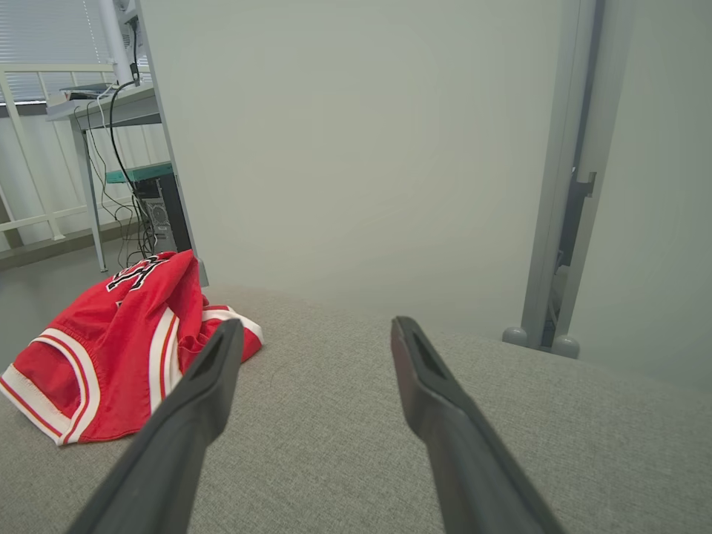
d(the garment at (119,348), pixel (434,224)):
0.530 metres
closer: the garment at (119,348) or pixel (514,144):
the garment at (119,348)
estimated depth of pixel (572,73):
0.513 metres
